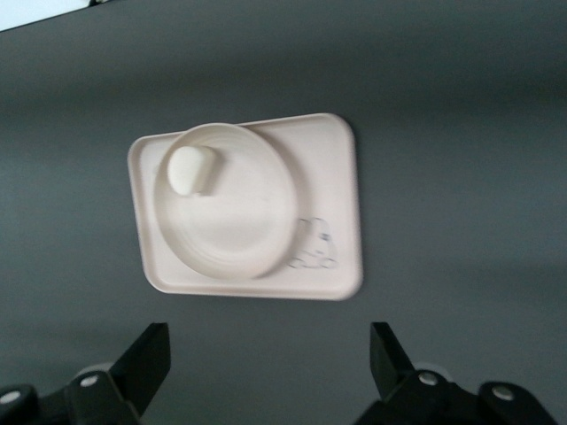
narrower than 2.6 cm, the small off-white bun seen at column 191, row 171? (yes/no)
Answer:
No
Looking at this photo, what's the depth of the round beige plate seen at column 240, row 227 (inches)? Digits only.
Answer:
17.5
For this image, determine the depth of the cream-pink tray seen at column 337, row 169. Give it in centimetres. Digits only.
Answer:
39.5
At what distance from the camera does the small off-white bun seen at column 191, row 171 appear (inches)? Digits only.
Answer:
16.4
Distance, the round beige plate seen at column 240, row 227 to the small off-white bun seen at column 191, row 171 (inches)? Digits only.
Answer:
3.7
